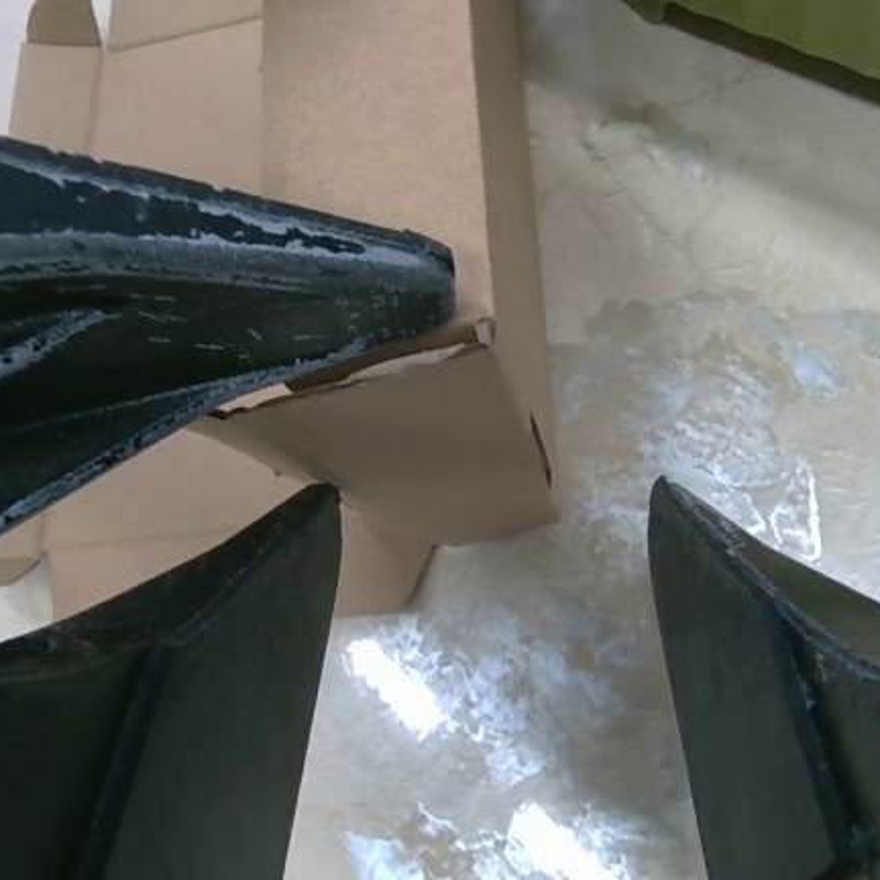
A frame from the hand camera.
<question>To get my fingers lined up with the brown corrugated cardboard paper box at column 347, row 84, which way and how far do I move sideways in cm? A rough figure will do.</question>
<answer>left 2</answer>
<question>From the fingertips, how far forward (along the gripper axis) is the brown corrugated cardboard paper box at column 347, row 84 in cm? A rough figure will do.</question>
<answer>2</answer>
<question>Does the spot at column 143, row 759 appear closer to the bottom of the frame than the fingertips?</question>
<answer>yes</answer>
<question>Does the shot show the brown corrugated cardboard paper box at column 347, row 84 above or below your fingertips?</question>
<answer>above</answer>
